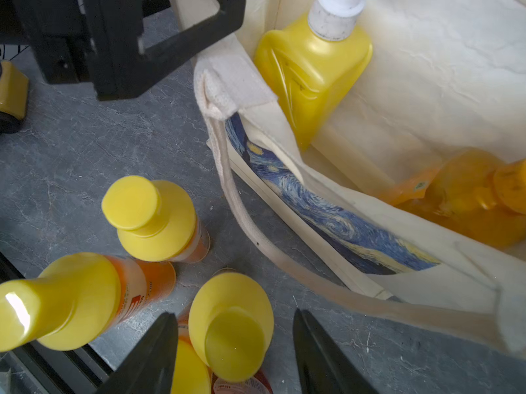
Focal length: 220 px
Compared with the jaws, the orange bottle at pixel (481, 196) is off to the right.
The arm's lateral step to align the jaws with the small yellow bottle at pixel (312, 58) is 0.058 m to the right.
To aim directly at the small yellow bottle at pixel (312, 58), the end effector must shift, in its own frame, up.
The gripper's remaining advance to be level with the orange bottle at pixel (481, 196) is 0.093 m.
